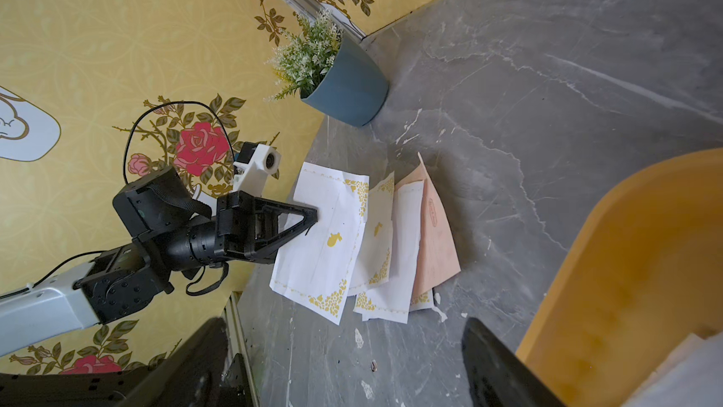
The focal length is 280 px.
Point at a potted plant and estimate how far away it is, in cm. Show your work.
Location: (323, 65)
Opposite edges: (279, 47), (388, 85)
Apparent span = √((388 - 279)² + (85 - 47)²) = 115 px
Physical span ≈ 19.7 cm
Distance from the camera = focal length × physical span / apparent span = 280 × 19.7 / 115 = 48.0 cm
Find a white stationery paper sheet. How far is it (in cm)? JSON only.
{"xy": [314, 263], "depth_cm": 28.8}
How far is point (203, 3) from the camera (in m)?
0.654
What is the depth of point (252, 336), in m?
0.555
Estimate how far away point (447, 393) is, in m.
0.232
